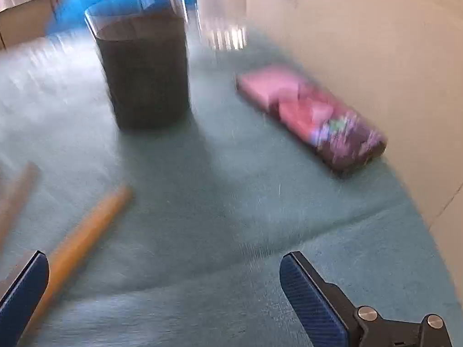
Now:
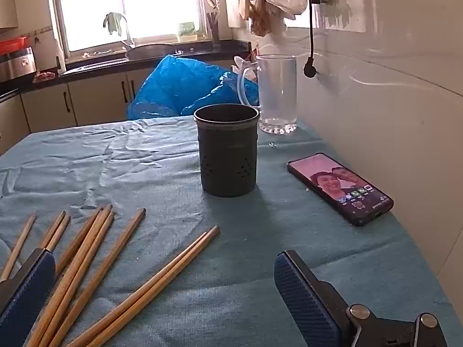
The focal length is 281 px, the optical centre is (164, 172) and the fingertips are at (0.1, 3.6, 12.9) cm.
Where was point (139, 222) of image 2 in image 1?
[28, 187]
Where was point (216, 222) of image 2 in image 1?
[129, 178]
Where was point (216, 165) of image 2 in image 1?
[124, 93]
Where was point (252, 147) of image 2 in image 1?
[179, 64]
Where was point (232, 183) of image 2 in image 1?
[152, 114]
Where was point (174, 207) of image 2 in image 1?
[76, 158]
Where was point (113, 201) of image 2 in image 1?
[4, 158]
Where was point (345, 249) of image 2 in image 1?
[325, 219]
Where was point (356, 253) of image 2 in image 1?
[341, 225]
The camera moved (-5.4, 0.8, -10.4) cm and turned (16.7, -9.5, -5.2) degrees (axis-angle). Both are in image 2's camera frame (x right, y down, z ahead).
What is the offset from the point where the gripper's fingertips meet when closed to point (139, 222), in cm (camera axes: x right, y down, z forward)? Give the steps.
In image 1: (28, 187)
Lens distortion: too large to triangulate
Estimated depth ≈ 32.7 cm
Right of the camera ≈ -2.8 cm
Down from the camera ≈ 6.0 cm
From the fingertips = (right, down, depth) - fingertips = (-2.8, 6.0, 32.7) - (0.1, 3.6, 12.9) = (-2.9, 2.4, 19.8) cm
If I closed now, would that point be between the fingertips? no
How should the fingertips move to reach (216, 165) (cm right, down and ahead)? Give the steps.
In image 1: (124, 93)
Lens distortion: small
With the camera's turn undone = (124, 93) rotated by (-16.7, 9.5, 5.2) degrees = (175, 176)
Shift in x = 175 - 216 = -41 px
Pixels from centre = 175 - 164 = 11 px
Depth = (focal length * move right - pixels from centre * move ahead) / shift = (281 * (-5.4) - 11 * (-10.4)) / (-41) = (-1517.4 - (-114.4)) / (-41) = -1403 / (-41) = 34.2 cm
Right of the camera = (x - centre x) * depth / focal length = (216 - 164) * 34.2 / 281 = 6.3 cm
Down from the camera = (y - centre y) * depth / focal length = (165 - 172) * 34.2 / 281 = -0.9 cm
From the fingertips = (right, down, depth) - fingertips = (6.3, -0.9, 34.2) - (0.1, 3.6, 12.9) = (6.2, -4.5, 21.3) cm
If I closed now, would that point be between the fingertips? no
